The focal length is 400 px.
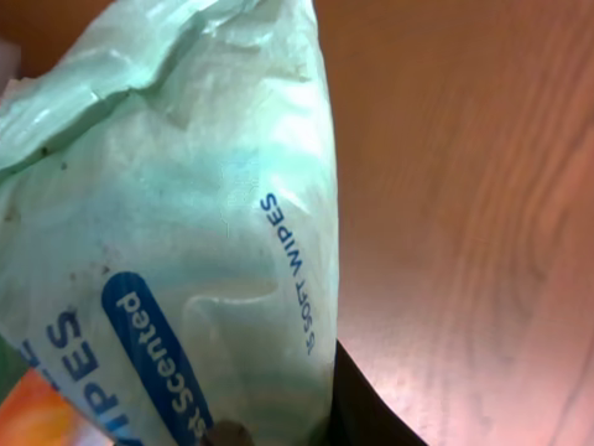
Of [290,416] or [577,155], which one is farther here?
[577,155]

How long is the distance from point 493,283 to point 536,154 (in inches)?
3.12

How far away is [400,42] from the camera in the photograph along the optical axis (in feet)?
0.70

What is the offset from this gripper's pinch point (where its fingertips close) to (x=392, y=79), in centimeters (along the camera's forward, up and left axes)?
(11.7, 10.8, -5.9)

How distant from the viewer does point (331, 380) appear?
67 millimetres

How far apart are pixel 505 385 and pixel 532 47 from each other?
0.20m

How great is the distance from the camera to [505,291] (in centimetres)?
24.0

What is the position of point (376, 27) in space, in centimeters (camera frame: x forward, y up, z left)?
(20.8, 9.9, -4.0)

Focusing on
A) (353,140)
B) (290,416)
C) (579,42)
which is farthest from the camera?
(579,42)

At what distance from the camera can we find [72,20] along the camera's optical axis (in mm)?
156

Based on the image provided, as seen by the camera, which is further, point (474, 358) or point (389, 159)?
point (474, 358)

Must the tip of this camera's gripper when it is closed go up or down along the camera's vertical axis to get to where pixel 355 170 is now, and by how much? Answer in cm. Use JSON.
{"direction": "up", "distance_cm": 6.1}

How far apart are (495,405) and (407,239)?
4.41 inches

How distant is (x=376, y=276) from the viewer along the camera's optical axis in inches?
8.27

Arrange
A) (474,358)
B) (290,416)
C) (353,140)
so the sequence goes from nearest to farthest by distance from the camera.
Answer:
(290,416) < (353,140) < (474,358)

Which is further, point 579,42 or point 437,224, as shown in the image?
point 579,42

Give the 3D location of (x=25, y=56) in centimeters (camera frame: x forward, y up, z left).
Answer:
(15.0, 6.7, 10.9)

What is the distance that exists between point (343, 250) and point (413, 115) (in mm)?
81

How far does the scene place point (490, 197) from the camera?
0.772ft

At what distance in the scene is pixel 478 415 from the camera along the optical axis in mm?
235

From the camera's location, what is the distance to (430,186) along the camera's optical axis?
221 millimetres

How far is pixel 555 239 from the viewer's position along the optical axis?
252 millimetres

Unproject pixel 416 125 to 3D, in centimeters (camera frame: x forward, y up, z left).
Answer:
(21.7, 5.1, -6.2)

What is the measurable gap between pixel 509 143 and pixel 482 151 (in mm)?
20

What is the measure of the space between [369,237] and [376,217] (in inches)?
0.43

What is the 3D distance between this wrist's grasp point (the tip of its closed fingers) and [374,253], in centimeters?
12.6

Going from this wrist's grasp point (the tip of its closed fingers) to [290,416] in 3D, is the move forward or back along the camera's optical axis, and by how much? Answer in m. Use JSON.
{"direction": "back", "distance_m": 0.028}
